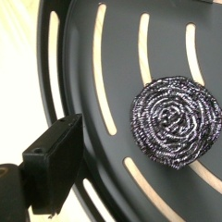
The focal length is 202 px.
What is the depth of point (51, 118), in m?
0.126
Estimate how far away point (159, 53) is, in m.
0.170
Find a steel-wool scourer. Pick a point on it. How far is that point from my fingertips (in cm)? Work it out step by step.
Where the fingertips would meet: at (150, 122), depth ≈ 11.2 cm
Steel-wool scourer: at (177, 121), depth ≈ 12.1 cm
Ahead = object depth − fingertip depth = 12.1 − 11.2 = 0.9 cm
Right of the fingertips ≈ 1.7 cm
Down from the fingertips ≈ 0.0 cm
Distance = √(ahead² + right² + down²) = √(0.9² + 1.7² + 0.0²) = 1.9 cm
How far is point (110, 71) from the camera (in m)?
0.173
